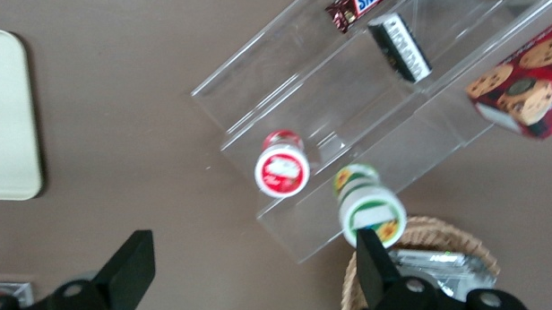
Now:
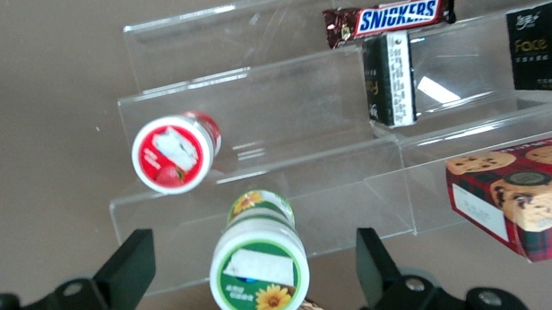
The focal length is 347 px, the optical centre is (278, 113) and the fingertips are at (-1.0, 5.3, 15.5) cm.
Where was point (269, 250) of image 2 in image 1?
[372, 205]
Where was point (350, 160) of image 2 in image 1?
[398, 119]
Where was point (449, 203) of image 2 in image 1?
[479, 116]
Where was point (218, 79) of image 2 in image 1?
[277, 99]
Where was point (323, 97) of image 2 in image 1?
[357, 77]
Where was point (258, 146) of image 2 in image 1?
[328, 133]
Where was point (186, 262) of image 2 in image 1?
[320, 228]
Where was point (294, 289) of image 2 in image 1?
[397, 219]
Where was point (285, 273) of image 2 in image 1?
[388, 213]
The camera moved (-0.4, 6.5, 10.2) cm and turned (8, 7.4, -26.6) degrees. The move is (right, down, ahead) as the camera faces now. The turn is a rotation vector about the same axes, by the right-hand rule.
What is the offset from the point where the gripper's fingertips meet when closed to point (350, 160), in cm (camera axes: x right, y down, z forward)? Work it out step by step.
In image 1: (398, 119)
Lens distortion: small
Without the rotation = (398, 119) rotated by (-8, -7.4, 26.6) degrees = (327, 208)
Disparity in y = 208 - 160 = 48 px
Pixels from centre = 208 - 113 = 95 px
Depth = (focal length * move down - pixels from centre * move ahead) / disparity = (347 * 6.5 - 95 * 10.2) / 48 = (2255.5 - 969) / 48 = 1286.5 / 48 = 26.8 cm
Right of the camera = (x - centre x) * depth / focal length = (350 - 278) * 26.8 / 347 = 5.6 cm
Down from the camera = (y - centre y) * depth / focal length = (160 - 113) * 26.8 / 347 = 3.6 cm
From the fingertips = (right, down, depth) - fingertips = (5.6, 3.6, 26.8) - (-1.0, 5.3, 15.5) = (6.6, -1.7, 11.3) cm
Between the fingers? no
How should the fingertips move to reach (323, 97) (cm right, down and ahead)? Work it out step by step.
In image 1: (357, 77)
Lens distortion: small
Without the rotation = (357, 77) rotated by (-8, -7.4, 26.6) degrees = (309, 152)
Disparity in y = 152 - 97 = 55 px
Pixels from centre = 152 - 113 = 39 px
Depth = (focal length * move down - pixels from centre * move ahead) / disparity = (347 * 6.5 - 39 * 10.2) / 55 = (2255.5 - 397.8) / 55 = 1857.7 / 55 = 33.8 cm
Right of the camera = (x - centre x) * depth / focal length = (323 - 278) * 33.8 / 347 = 4.4 cm
Down from the camera = (y - centre y) * depth / focal length = (97 - 113) * 33.8 / 347 = -1.6 cm
From the fingertips = (right, down, depth) - fingertips = (4.4, -1.6, 33.8) - (-1.0, 5.3, 15.5) = (5.4, -6.9, 18.3) cm
Between the fingers? no
